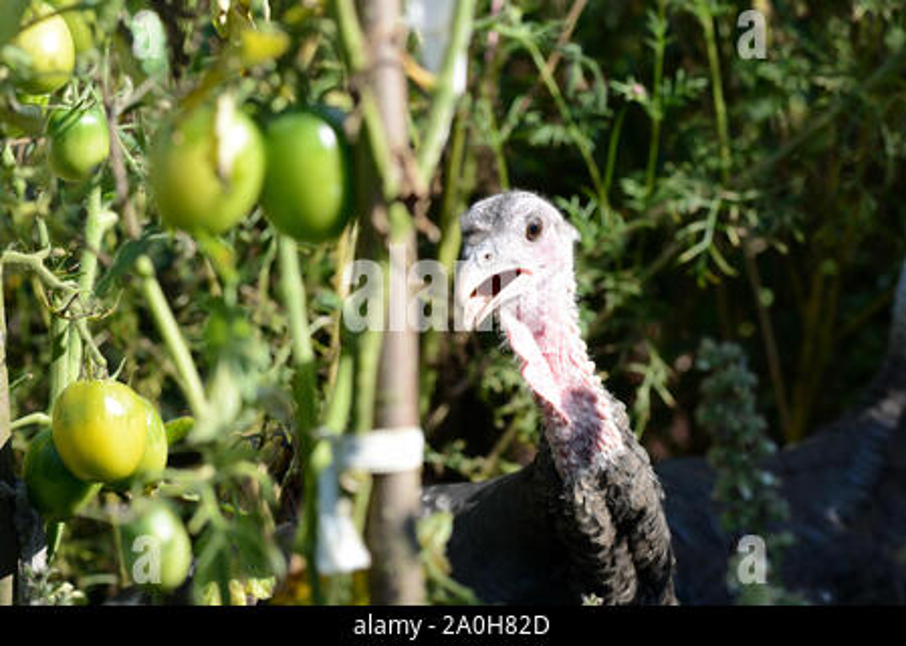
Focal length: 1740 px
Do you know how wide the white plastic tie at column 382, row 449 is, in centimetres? 2.1 centimetres
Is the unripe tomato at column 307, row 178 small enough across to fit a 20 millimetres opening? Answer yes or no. no
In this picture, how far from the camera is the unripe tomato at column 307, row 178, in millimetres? 835 millimetres
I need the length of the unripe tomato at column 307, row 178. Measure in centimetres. 6.3 centimetres
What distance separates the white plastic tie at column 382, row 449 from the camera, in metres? 0.838 metres
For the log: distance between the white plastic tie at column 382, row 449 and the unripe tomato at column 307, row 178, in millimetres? 135 millimetres
